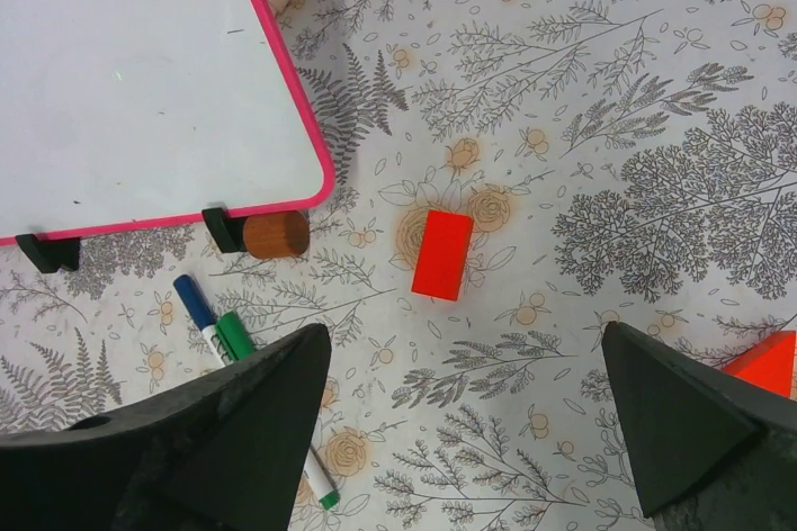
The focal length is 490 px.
Input: Which way would a fan aimed from the orange triangle at (763, 365) at the red block at (445, 242) push the air, left or right as seen by the camera?
Options: right | left
Output: left
Input: Which direction, left or right, in the camera's frame, would you tell someone to slide the gripper so it sits level with the brown cylinder at (272, 231) side to side?
Options: right | left
Output: left
Input: Scanning this image left to right, as in English, would you reach the blue pen at (187, 289) before or after the centre?
Options: before | after
Output: before
Input: To push the brown cylinder at (272, 231) toward the gripper, which side of it should your hand go on, left or right, as seen from the camera?
Options: right | left
Output: left
Input: Working right-to-left across the frame, which of the red block at (445, 242) and the blue pen at (187, 289) gets handled last, the red block at (445, 242) or the blue pen at (187, 289)?
Options: the red block | the blue pen
Output: the blue pen
